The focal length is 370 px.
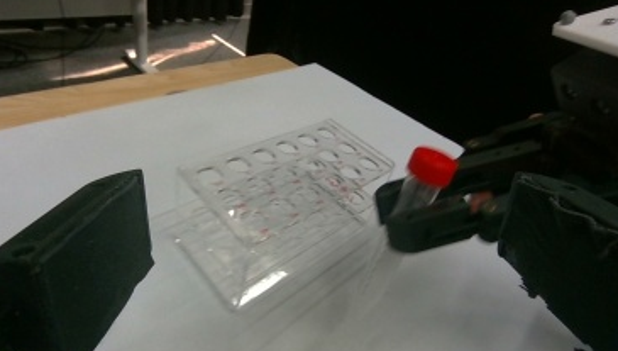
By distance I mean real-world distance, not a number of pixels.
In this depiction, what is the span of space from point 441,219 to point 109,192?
0.14m

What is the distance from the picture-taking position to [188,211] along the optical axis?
0.31 meters

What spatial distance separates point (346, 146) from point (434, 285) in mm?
138

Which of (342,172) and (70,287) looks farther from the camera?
(342,172)

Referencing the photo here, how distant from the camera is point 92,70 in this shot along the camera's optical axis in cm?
162.5

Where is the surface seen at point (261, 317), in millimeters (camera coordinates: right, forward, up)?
(-33, 253, -98)

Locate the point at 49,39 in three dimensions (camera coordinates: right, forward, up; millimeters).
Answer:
(-1290, 1746, 675)

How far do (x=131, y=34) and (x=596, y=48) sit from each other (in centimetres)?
227.8

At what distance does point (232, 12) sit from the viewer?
251.1 centimetres

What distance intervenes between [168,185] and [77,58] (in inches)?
68.90

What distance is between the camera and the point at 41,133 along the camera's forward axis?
1.117 ft

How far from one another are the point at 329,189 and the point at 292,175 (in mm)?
29

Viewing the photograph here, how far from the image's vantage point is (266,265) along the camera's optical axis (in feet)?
0.94

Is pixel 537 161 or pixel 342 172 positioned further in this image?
pixel 342 172

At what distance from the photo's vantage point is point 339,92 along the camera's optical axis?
56.3 centimetres

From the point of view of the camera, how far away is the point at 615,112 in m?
0.17

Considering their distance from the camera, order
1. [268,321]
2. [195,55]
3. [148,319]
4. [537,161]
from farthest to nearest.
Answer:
[195,55]
[268,321]
[148,319]
[537,161]

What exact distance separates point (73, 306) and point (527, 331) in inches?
13.24

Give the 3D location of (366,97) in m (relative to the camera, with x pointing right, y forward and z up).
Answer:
(0.088, 0.571, 0.120)

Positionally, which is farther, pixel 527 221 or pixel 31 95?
pixel 31 95

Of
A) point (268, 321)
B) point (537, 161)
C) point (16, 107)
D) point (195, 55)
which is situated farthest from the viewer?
point (195, 55)

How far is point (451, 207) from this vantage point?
0.578 feet

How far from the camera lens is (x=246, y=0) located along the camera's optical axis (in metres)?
2.60
